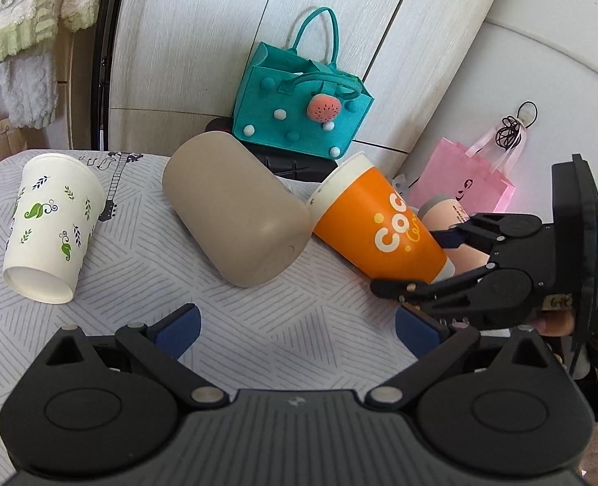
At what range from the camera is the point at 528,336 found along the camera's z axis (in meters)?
0.074

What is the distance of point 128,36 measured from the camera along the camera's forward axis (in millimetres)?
517

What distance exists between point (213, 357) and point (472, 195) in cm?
84.3

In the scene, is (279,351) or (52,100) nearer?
(279,351)

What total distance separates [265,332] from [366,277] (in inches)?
4.65

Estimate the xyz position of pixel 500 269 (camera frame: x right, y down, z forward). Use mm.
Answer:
(144, 20, 183)

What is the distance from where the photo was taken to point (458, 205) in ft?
1.120

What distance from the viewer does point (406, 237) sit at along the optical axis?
0.784 feet

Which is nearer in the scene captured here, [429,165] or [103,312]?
[103,312]

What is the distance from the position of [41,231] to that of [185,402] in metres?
0.144

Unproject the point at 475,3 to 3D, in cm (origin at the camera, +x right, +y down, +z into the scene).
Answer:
(59.5, -78.8, 64.0)

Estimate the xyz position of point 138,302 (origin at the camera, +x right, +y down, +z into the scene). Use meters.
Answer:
(-0.107, 0.041, 0.181)

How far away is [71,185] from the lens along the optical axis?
150mm

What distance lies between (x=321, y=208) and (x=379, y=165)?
0.953 metres

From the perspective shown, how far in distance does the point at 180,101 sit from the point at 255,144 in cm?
25.7

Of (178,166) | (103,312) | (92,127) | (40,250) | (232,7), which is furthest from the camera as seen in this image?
(232,7)

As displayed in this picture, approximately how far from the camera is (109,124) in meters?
0.675

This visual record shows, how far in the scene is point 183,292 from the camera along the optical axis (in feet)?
0.656

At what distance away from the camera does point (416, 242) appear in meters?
0.240

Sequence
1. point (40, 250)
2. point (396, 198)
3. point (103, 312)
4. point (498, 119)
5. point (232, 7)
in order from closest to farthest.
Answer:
point (40, 250), point (103, 312), point (396, 198), point (232, 7), point (498, 119)

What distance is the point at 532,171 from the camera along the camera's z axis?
0.642 m

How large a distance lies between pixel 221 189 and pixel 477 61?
109.0 centimetres
